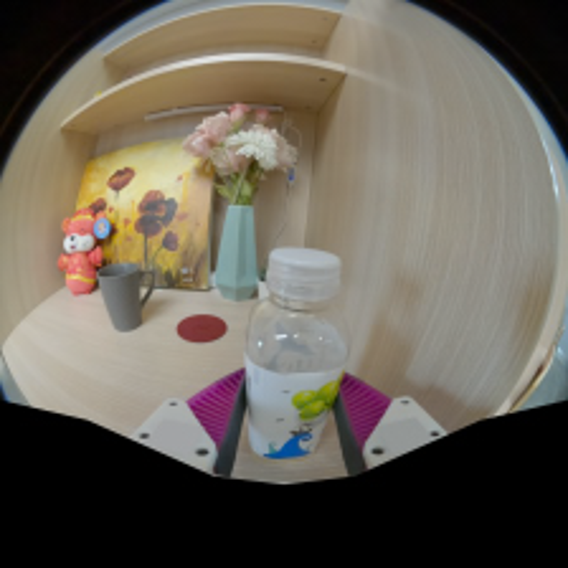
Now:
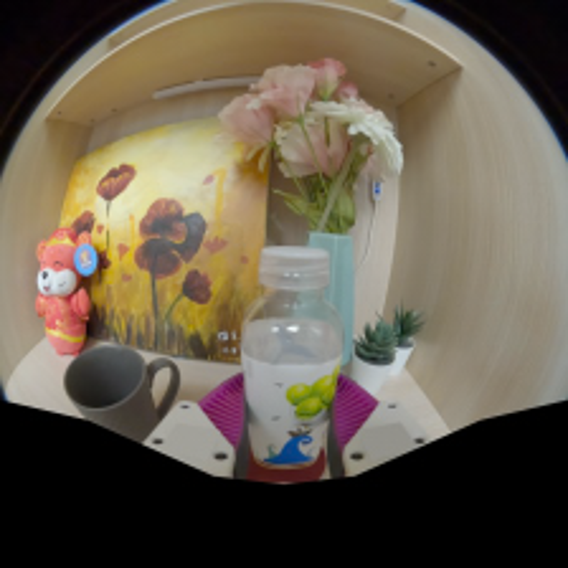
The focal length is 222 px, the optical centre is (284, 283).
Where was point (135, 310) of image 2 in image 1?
[132, 258]
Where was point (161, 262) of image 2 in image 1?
[150, 228]
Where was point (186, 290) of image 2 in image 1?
[164, 243]
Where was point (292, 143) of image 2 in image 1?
[219, 158]
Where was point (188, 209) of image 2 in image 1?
[167, 196]
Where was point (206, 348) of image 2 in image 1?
[174, 279]
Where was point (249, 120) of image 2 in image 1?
[197, 147]
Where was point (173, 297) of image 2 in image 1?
[156, 249]
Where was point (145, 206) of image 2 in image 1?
[141, 195]
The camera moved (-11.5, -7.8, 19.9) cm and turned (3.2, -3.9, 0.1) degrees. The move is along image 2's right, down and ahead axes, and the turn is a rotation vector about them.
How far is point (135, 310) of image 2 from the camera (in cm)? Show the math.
Same point in image 1: (132, 258)
Lens distortion: too large to triangulate
Depth ≈ 29.6 cm
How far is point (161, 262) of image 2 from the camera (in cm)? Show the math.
Same point in image 1: (150, 228)
Lens distortion: too large to triangulate
Depth ≈ 29.4 cm
